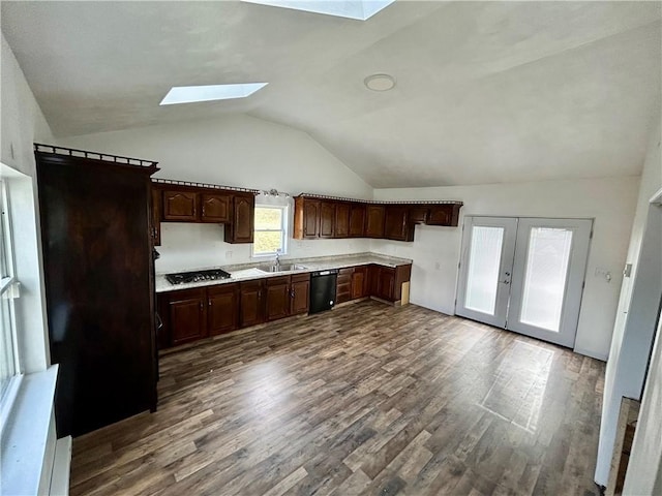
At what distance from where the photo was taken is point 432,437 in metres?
2.39

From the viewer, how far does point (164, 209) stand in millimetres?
3441

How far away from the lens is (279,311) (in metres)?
4.55

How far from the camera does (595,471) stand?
2.09m

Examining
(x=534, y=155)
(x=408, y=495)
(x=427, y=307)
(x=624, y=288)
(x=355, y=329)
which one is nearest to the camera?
(x=408, y=495)

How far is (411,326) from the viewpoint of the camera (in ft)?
15.6

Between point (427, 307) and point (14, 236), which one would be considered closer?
point (14, 236)

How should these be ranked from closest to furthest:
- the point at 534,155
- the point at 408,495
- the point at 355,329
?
the point at 408,495 → the point at 534,155 → the point at 355,329

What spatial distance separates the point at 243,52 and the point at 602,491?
3892 millimetres

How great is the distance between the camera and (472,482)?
200cm

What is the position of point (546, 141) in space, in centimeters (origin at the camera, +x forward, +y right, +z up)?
(335, 263, 130)

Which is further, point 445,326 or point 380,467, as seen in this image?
point 445,326

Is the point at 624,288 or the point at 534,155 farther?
the point at 534,155

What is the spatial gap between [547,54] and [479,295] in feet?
12.6

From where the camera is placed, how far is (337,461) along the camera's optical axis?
2.11 metres

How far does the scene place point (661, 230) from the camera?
1.80 m

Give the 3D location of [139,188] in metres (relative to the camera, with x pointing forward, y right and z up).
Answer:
(2.24, -1.57, 0.49)

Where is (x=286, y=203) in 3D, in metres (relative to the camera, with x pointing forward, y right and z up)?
(5.07, -0.83, 0.83)

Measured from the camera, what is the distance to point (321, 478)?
77.5 inches

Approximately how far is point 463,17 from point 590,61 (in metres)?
1.25

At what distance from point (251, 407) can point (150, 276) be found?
1544 millimetres

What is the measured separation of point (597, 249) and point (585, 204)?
0.66m

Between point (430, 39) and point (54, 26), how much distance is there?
89.0 inches
